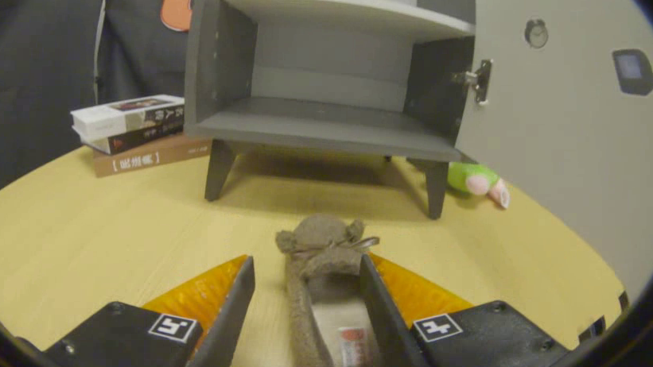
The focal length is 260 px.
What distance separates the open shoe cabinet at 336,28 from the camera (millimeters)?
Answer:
404 millimeters.
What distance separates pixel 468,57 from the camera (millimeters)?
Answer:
276 millimeters.
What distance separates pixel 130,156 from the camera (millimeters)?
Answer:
346 millimeters.
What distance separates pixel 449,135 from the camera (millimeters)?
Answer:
344 millimeters.
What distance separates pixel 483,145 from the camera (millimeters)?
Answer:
247 millimeters.
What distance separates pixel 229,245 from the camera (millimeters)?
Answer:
248 millimeters.
